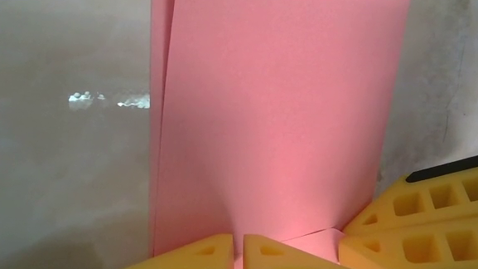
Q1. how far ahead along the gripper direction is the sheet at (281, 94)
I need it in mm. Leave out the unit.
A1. 24

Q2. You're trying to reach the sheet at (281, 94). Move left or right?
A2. right

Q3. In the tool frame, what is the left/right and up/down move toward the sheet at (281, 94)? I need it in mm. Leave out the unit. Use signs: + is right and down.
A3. [13, -38]

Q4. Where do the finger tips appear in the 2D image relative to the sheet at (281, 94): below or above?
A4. below

